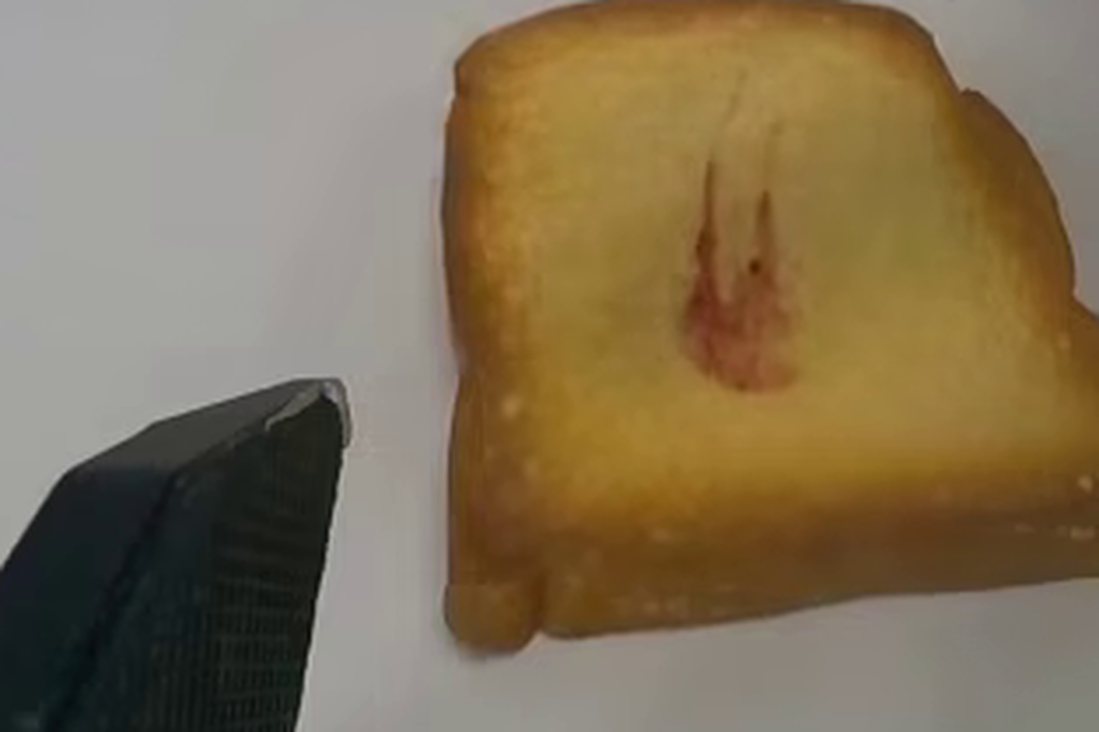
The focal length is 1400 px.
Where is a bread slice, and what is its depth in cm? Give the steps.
Position in the image: (785, 362)
Edge pixels: (457, 337), (1068, 259)
Apparent size = sqrt((1068 - 457)^2 + (337 - 259)^2) = 616 px
Real size: about 10.6 cm
Distance = focal length * real size / apparent size = 1400 * 10.6 / 616 = 24.1 cm
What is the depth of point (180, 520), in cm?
7.3
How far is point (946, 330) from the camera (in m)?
0.23
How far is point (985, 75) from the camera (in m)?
0.31
